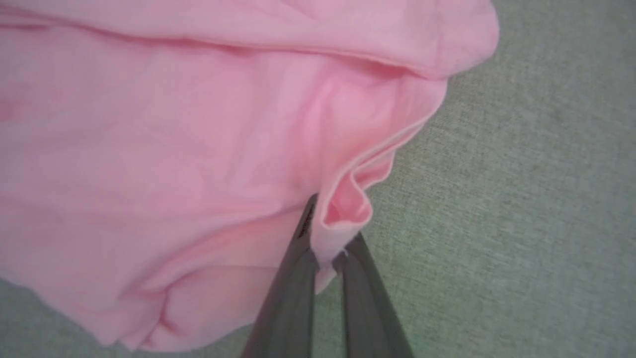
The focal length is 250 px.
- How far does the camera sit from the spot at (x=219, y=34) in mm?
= 102
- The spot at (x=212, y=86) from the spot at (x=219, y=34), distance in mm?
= 22
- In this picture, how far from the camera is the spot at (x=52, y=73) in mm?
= 103
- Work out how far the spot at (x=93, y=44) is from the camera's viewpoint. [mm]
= 104
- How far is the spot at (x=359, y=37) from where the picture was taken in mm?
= 100
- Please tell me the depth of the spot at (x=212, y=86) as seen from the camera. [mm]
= 104
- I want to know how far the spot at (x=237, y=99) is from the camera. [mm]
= 103
